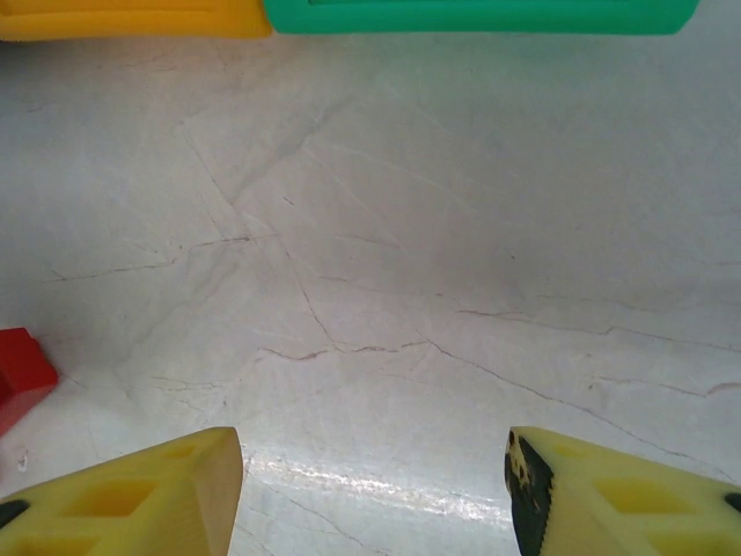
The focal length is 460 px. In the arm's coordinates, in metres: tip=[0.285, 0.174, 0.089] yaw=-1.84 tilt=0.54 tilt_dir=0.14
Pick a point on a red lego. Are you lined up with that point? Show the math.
Red lego: pixel (29, 377)
Going straight down, the gripper lands at: (420, 380)
Offset right in the image ≈ -0.168 m
Offset up in the image ≈ -0.002 m
Image right, in the arm's axes = (cos(yaw), sin(yaw)) = (cos(-1.84), sin(-1.84)) = (-0.266, -0.964)
Image up, in the arm's axes = (-sin(yaw), cos(yaw)) = (0.964, -0.266)
Move = offset right × image right + offset up × image up = -0.168 × (-0.266, -0.964) + (-0.002) × (0.964, -0.266) = (0.043, 0.162) m
New position = tip + move = (0.285, 0.174) + (0.043, 0.162) = (0.328, 0.336) m
Length of the move = √(0.043² + 0.162²) = 0.168 m
Lined up (within 0.02 m)? 0.168 ≥ 0.02, so no
